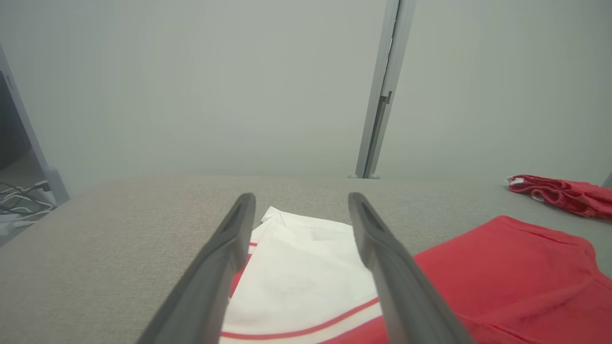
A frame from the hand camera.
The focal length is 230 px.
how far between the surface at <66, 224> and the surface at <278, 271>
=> around 29.7 centimeters
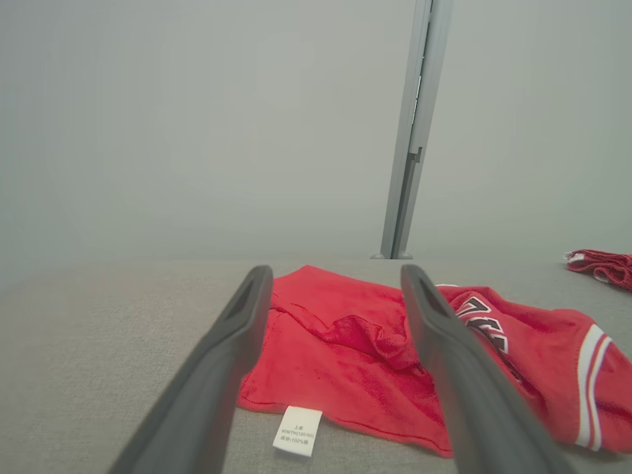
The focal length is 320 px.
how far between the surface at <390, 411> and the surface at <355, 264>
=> around 26.5 centimeters
